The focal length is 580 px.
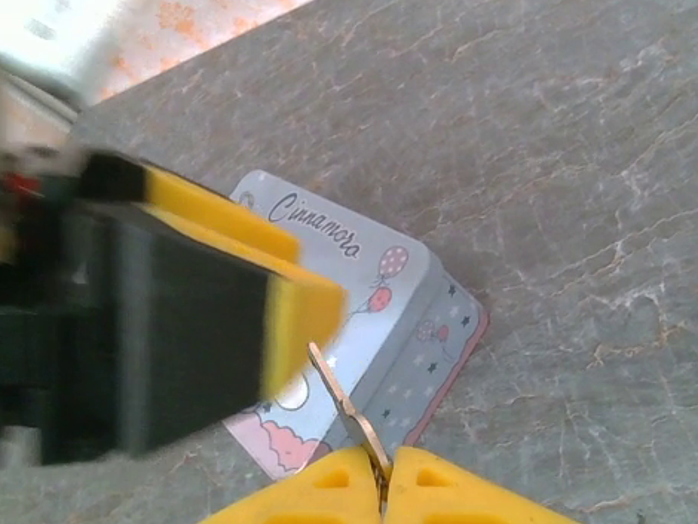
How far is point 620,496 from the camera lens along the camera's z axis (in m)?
0.244

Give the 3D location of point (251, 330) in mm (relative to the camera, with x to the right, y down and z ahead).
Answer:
(-24, 17, 145)

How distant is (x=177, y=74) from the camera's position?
0.725m

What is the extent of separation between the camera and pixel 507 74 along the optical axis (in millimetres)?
396

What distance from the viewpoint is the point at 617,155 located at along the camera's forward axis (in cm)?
31.8

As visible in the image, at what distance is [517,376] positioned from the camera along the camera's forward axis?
0.296 meters

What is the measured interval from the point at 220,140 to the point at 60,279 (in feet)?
1.497

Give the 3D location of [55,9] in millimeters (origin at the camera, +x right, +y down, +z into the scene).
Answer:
(-69, -59, 140)

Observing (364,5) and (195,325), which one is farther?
(364,5)

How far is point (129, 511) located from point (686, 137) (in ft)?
1.432

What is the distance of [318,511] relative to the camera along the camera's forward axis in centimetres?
7.2

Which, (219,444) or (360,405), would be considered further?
(219,444)

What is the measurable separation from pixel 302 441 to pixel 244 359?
0.431 feet

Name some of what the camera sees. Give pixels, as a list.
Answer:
- key [343,397]

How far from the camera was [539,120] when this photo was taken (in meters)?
0.361

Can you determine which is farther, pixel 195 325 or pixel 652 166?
pixel 652 166

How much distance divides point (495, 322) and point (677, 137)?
5.53 inches

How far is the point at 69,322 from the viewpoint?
13.7 centimetres
